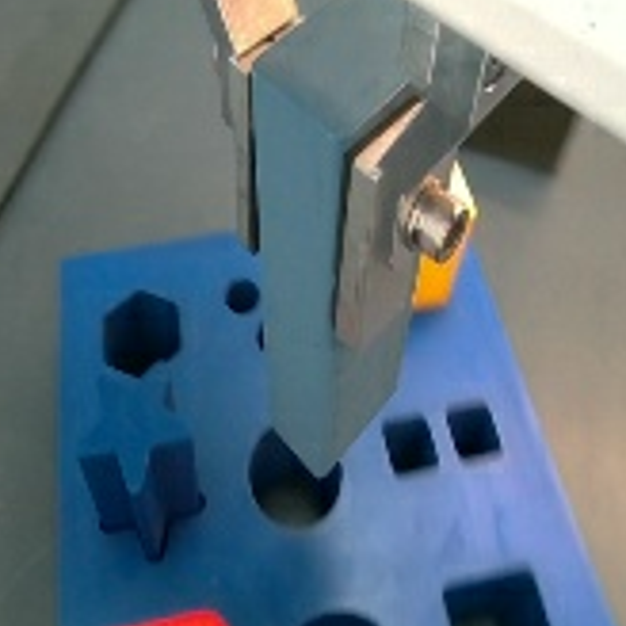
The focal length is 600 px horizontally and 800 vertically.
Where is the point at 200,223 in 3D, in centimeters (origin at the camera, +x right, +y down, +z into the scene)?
(-7.7, -4.6, 41.1)

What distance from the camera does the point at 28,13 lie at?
1.444 ft

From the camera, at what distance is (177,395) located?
0.29 metres

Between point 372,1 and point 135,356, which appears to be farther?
point 135,356

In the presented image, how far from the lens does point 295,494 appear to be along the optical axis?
316mm

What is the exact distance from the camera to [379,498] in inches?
10.65

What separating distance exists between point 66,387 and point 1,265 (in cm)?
13.6

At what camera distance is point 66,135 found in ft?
1.45

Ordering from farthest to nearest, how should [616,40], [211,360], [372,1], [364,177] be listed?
[211,360] → [372,1] → [364,177] → [616,40]

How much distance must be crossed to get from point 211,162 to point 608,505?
0.31 metres

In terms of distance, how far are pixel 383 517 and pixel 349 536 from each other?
0.057 ft

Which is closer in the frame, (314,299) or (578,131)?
(314,299)

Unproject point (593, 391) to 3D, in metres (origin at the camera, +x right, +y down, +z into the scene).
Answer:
(0.171, 0.036, 0.371)

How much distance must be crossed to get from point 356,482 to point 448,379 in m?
0.07

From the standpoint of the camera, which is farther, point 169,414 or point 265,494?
point 265,494

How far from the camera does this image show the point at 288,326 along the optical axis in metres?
0.17

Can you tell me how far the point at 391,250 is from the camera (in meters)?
0.14

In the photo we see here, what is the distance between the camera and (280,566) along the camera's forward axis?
9.86 inches

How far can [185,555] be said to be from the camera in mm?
249

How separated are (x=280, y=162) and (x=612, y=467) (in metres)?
0.29

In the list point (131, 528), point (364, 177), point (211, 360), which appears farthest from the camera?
point (211, 360)

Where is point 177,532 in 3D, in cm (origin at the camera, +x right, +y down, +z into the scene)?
(-5.9, 7.2, 25.4)

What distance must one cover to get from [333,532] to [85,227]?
0.24 m
